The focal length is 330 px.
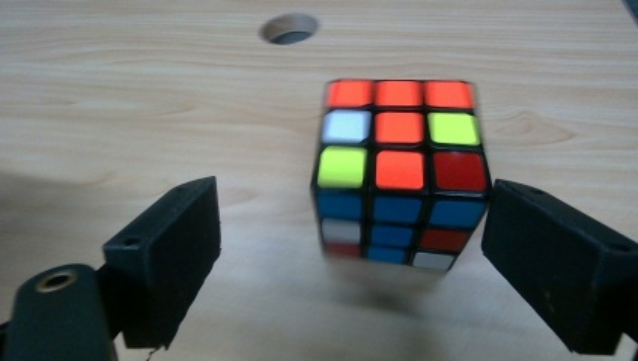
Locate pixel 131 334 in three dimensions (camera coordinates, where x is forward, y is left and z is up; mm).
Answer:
(68, 39, -32)

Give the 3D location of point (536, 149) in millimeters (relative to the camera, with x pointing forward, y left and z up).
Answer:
(172, -115, 16)

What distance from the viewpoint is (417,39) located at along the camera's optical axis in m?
0.24

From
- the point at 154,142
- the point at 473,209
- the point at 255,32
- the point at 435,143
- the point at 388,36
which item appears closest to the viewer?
the point at 473,209

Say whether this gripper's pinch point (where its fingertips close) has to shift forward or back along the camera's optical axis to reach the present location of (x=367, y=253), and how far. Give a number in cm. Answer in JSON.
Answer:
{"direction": "forward", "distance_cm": 2.8}

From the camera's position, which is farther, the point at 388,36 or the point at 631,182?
the point at 388,36

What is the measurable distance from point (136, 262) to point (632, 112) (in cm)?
24.5

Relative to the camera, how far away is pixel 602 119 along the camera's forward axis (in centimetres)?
17.9

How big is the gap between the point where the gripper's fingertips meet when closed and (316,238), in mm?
49

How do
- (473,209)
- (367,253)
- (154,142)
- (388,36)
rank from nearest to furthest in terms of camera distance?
(473,209) < (367,253) < (154,142) < (388,36)

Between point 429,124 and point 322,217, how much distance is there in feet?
0.17

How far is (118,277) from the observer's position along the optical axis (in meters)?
0.06

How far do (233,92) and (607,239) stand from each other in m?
0.21

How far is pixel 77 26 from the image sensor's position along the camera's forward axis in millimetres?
319

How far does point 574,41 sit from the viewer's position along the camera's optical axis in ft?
0.73

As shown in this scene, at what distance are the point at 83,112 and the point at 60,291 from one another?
8.99 inches

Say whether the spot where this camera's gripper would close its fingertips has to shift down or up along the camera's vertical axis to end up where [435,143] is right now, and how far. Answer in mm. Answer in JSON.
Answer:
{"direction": "up", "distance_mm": 19}

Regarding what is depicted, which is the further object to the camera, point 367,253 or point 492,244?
point 367,253

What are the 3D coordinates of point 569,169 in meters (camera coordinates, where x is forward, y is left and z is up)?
(0.162, -0.126, 0.005)

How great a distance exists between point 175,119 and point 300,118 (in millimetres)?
85

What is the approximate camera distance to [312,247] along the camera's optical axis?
15.3 centimetres

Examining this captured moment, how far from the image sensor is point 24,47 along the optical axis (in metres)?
0.30

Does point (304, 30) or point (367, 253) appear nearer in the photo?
point (367, 253)

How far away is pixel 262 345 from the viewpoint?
5.13 inches

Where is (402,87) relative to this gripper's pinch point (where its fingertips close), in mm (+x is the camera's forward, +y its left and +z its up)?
(12, -23, 42)

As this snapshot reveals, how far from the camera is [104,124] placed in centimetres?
22.4

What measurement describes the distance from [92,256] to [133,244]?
0.13 metres
